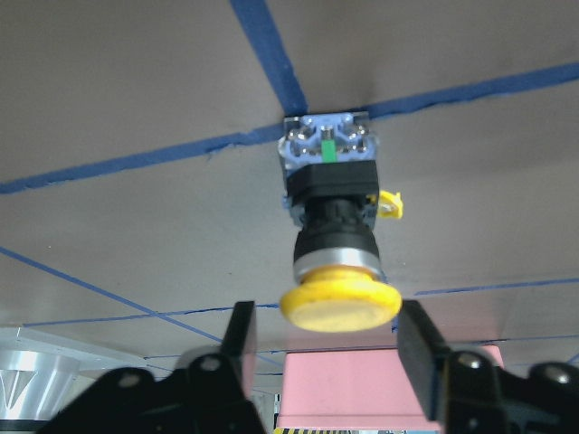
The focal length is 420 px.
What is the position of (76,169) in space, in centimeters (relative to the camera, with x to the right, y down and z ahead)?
(-10.5, -2.2, 20.1)

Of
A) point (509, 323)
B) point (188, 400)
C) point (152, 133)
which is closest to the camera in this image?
point (188, 400)

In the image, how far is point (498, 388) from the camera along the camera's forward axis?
3.85 inches

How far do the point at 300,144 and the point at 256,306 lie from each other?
0.947 ft

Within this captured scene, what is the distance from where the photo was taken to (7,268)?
324 mm

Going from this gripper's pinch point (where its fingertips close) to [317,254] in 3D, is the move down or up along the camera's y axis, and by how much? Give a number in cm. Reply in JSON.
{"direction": "up", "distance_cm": 2.6}

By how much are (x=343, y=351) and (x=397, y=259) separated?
1.165ft

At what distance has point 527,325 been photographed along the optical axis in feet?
1.525

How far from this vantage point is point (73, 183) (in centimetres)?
21.3

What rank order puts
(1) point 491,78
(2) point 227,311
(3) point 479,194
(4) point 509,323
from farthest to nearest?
(4) point 509,323
(2) point 227,311
(3) point 479,194
(1) point 491,78

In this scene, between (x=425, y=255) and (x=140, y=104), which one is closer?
(x=140, y=104)

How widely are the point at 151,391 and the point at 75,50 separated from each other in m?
0.110

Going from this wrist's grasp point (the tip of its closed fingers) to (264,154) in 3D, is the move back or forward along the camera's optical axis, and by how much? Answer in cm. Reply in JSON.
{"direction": "forward", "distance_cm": 2.9}

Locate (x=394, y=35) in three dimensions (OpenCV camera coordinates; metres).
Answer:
(0.030, -0.056, 0.131)

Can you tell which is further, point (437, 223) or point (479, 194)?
point (437, 223)

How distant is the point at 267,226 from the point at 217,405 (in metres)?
0.172

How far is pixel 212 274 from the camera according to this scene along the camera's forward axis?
1.083ft

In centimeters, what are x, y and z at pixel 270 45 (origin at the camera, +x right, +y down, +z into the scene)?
(-0.8, -5.5, 13.6)

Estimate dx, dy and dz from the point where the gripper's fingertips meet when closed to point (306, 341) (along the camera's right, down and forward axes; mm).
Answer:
(1, 128, 401)

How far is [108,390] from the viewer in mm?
97

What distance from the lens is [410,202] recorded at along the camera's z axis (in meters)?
0.225

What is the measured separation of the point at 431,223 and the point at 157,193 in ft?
0.504

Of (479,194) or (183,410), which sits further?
(479,194)

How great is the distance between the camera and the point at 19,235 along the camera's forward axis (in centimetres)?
26.9

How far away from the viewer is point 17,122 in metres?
0.171

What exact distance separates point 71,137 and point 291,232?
13.1cm

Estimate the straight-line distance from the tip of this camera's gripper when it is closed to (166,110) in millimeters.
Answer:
101
